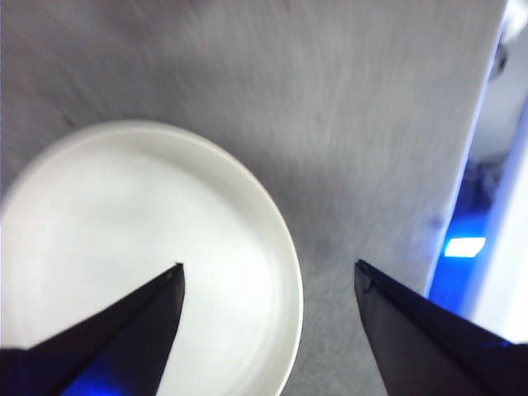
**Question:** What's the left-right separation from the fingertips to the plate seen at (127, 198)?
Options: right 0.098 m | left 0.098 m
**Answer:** left 0.098 m

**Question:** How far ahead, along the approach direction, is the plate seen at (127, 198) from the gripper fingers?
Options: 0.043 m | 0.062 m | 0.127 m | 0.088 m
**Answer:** 0.127 m

